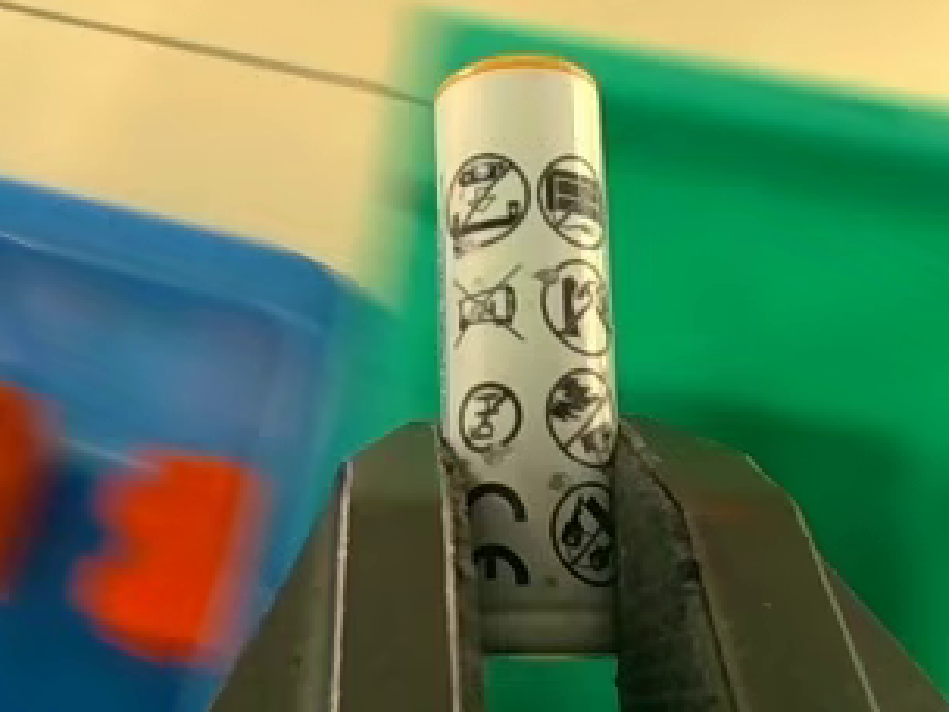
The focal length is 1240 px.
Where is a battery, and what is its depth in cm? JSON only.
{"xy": [519, 341], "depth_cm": 9.4}
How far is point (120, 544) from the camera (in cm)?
19.2
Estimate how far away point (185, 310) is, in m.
0.17
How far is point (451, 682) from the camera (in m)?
0.06
